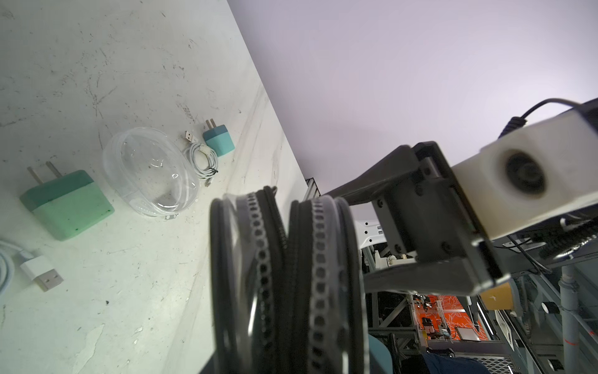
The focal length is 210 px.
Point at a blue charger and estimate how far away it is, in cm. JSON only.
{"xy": [216, 136], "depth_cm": 36.5}
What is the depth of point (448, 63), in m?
0.554
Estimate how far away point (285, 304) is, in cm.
5.2
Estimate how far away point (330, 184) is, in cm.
80.5
